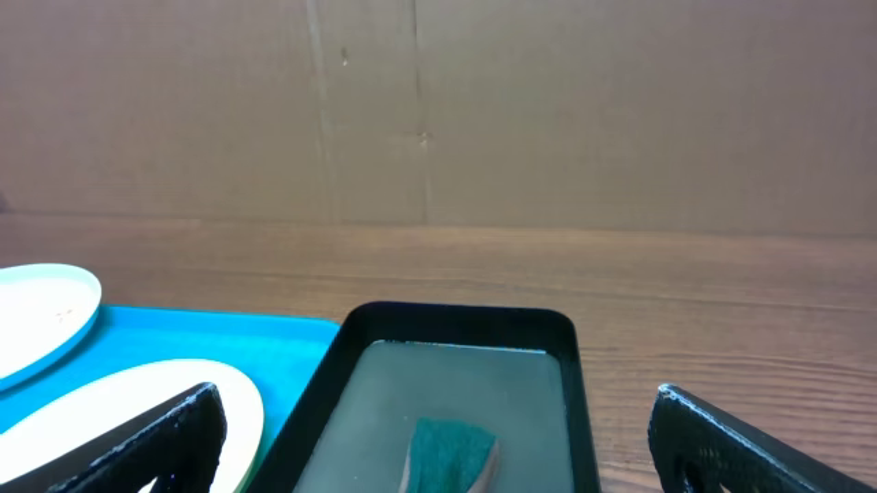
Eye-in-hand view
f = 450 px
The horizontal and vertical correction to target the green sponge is 1.0cm to the right and 15.1cm down.
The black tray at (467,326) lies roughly 29.3cm from the fingertips.
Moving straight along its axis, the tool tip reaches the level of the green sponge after 11.2cm.
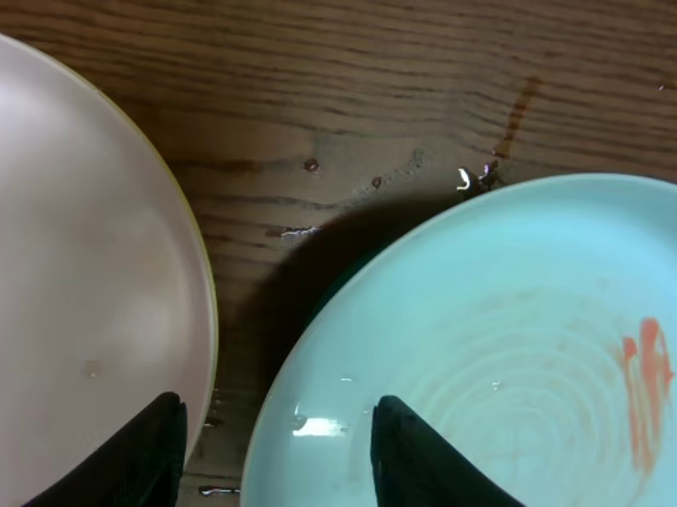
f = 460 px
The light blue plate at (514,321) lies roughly 10.4cm from the fingertips.
